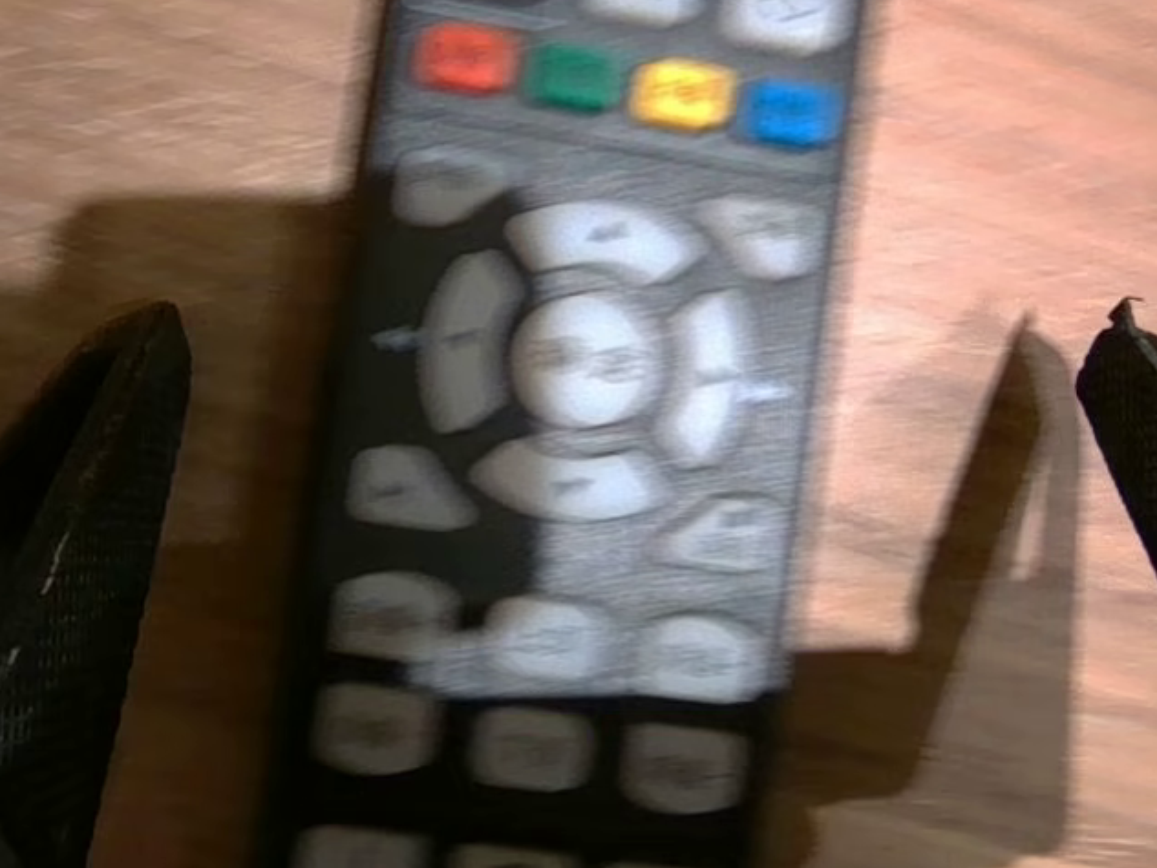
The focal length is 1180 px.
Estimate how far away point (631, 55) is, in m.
0.12
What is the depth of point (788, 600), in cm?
11.4
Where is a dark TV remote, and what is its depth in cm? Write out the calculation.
Pixel: (547, 547)
Edges: (338, 337), (812, 404)
Span in the image = sqrt((812 - 338)^2 + (404 - 337)^2) = 479 px
Real span: about 4.6 cm
Distance from the camera = focal length * real span / span in the image = 1180 * 4.6 / 479 = 11.3 cm
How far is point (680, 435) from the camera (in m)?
0.11
